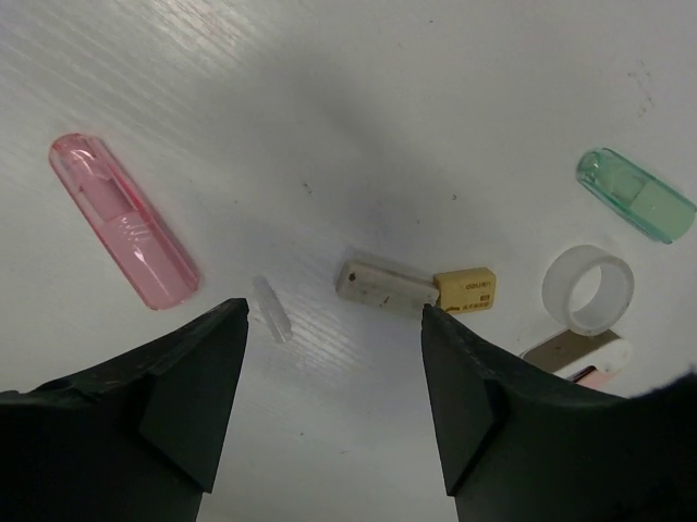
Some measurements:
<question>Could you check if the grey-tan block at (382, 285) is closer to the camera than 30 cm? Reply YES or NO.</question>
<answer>YES</answer>
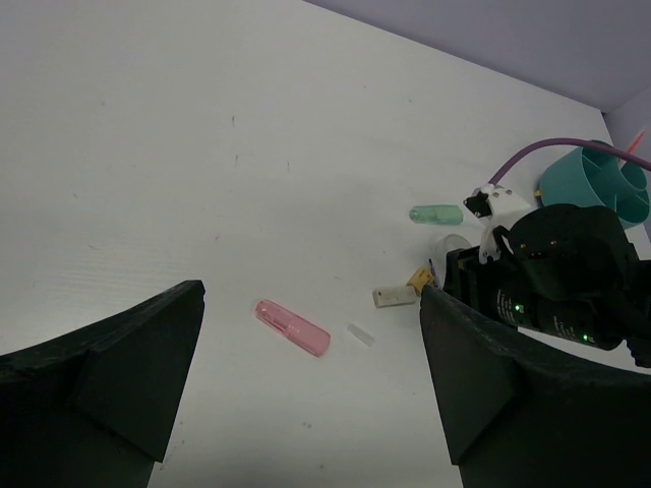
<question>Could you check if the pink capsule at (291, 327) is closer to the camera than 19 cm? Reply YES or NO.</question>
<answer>NO</answer>
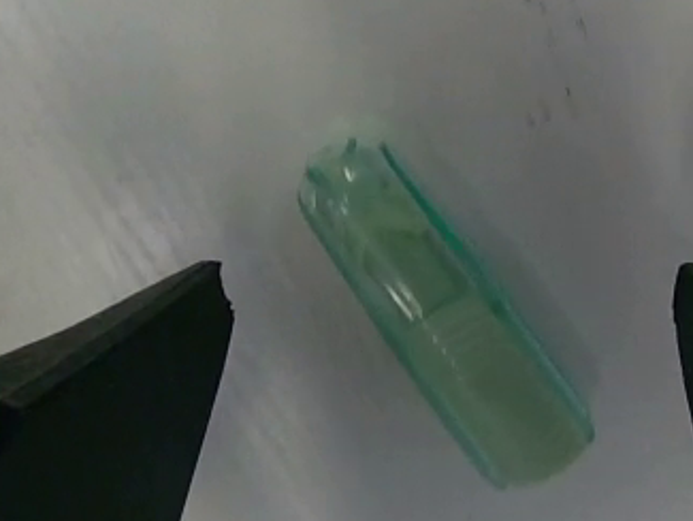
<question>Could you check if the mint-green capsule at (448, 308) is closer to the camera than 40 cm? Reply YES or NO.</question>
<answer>YES</answer>
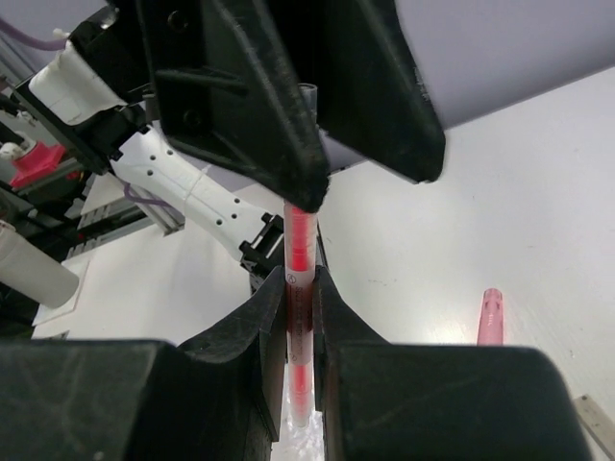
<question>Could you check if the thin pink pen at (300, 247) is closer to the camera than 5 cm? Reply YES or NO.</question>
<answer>NO</answer>
